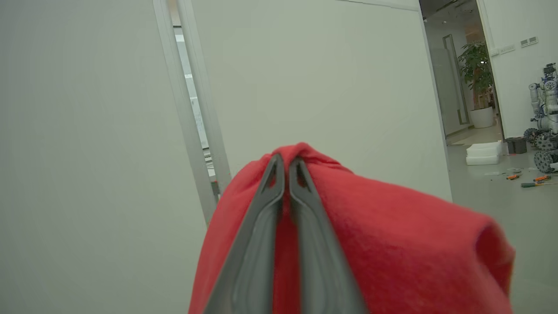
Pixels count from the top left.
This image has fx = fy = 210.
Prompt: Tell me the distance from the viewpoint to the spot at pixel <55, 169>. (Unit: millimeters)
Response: 398mm.

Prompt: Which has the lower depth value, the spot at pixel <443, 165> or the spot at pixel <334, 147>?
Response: The spot at pixel <334, 147>.

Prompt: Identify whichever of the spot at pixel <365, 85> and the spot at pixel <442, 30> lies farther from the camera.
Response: The spot at pixel <442, 30>.

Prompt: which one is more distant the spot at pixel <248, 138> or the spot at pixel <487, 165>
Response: The spot at pixel <487, 165>.

